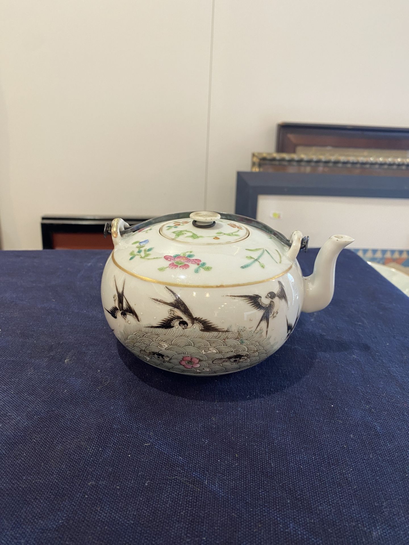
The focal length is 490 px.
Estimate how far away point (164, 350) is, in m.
0.35
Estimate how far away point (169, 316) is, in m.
0.33
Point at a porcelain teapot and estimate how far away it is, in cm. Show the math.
Location: (210, 290)
Endpoints: (101, 294), (332, 283)
Apparent size = sqrt((332 - 101)^2 + (294 - 283)^2) = 231 px
Real size: about 16.5 cm
Distance = focal length * real size / apparent size = 490 * 16.5 / 231 = 35.0 cm
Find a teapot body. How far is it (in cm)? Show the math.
Location: (200, 319)
Endpoints: (106, 317), (295, 322)
Apparent size = sqrt((295 - 106)^2 + (322 - 317)^2) = 189 px
Real size: about 13.3 cm
Distance = focal length * real size / apparent size = 490 * 13.3 / 189 = 34.5 cm
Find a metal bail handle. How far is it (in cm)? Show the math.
Location: (206, 223)
Endpoints: (107, 223), (308, 238)
Apparent size = sqrt((308 - 107)^2 + (238 - 223)^2) = 202 px
Real size: about 16.4 cm
Distance = focal length * real size / apparent size = 490 * 16.4 / 202 = 39.8 cm
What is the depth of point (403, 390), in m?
0.37
